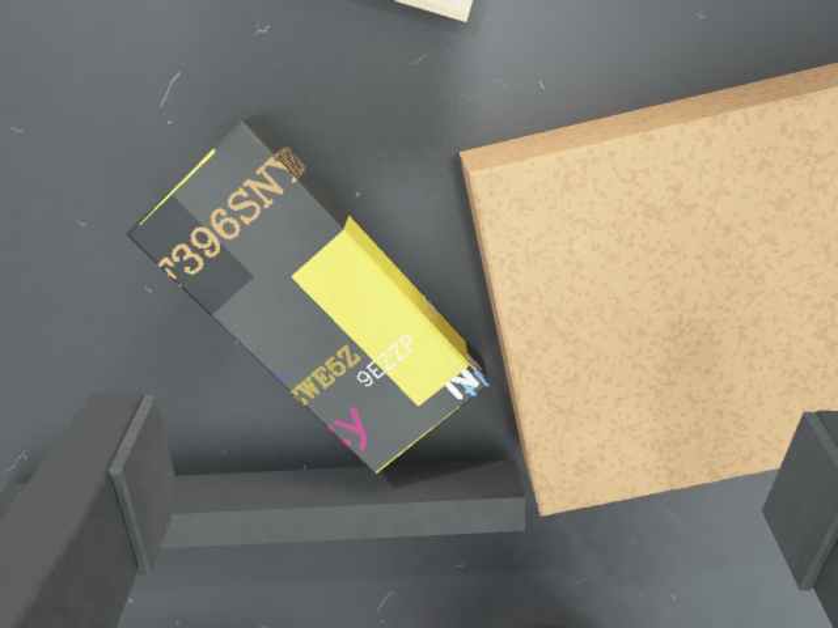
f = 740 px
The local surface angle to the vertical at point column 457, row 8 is 90 degrees.
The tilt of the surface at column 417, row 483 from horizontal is 90 degrees.
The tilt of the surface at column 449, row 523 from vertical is 90 degrees.
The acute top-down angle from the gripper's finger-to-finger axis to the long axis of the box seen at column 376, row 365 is 47 degrees.
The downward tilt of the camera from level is 70 degrees.
